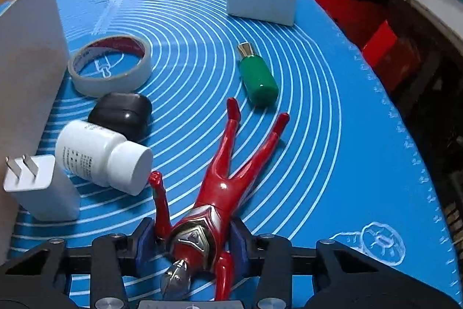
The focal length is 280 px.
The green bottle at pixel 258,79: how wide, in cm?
Around 2.6 centimeters.
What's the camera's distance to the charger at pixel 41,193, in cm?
Around 14.0 centimeters.
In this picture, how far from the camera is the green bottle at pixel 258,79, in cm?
Around 21.6 centimeters.
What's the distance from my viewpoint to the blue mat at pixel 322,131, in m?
Around 0.213 meters.
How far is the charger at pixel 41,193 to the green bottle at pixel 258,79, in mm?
Around 182 millimeters.
